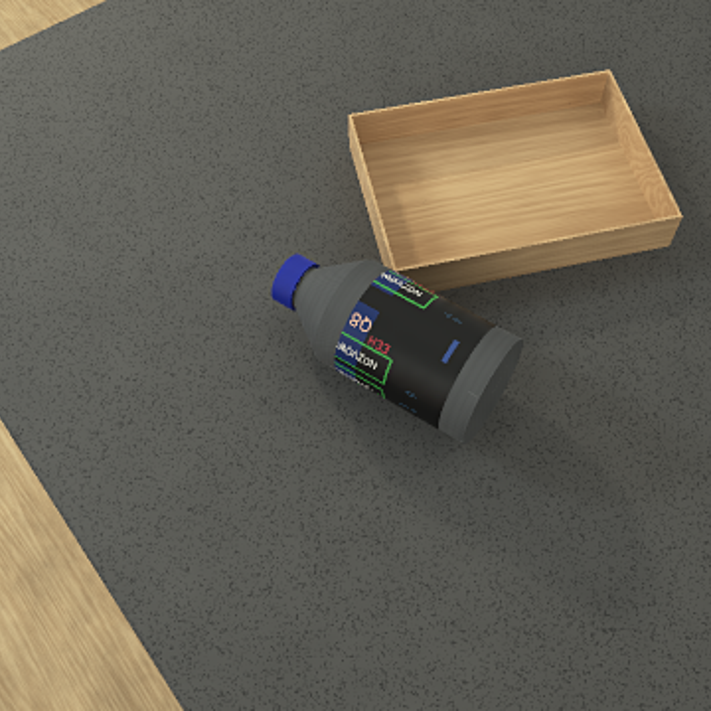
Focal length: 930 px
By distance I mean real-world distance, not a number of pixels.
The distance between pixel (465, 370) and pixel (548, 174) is 20.1 centimetres.
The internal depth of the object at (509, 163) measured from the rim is 2.8 centimetres.
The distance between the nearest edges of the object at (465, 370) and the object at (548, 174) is 0.6 centimetres.
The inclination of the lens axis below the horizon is 60°.
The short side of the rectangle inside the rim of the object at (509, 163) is 12.3 centimetres.
